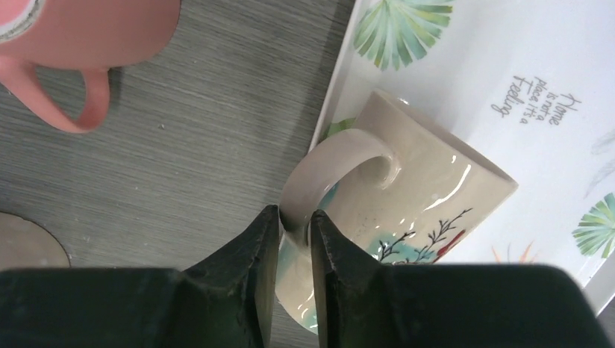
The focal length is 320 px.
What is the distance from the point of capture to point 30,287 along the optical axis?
3.2 centimetres

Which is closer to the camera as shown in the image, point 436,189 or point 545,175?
point 436,189

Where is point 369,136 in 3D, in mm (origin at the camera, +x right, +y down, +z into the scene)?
(29, -18, 153)

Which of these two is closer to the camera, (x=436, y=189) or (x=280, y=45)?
(x=436, y=189)

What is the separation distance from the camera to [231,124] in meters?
0.22

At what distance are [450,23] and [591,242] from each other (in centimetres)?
23.6

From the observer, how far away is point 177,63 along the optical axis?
0.20 m

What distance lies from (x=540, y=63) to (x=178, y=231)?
287 millimetres

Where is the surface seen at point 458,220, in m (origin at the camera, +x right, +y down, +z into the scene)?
(0.076, 0.023, 0.163)

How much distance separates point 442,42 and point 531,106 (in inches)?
3.27

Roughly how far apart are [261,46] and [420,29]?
0.332ft

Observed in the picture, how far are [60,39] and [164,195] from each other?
0.455 ft

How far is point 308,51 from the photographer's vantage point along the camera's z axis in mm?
210

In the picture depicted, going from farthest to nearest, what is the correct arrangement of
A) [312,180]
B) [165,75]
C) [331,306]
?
1. [165,75]
2. [312,180]
3. [331,306]

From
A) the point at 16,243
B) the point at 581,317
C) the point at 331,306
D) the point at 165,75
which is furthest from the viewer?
the point at 16,243

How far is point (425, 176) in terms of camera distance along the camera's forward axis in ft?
0.51

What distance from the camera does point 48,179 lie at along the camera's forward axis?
22.6 centimetres

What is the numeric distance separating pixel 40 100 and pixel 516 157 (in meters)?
0.29

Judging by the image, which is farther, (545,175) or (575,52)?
(545,175)

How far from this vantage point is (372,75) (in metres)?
0.21

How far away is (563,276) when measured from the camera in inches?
1.35

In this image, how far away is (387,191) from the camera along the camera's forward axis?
0.537ft

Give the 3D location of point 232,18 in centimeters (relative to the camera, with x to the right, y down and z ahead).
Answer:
(-4.7, -9.6, 19.9)
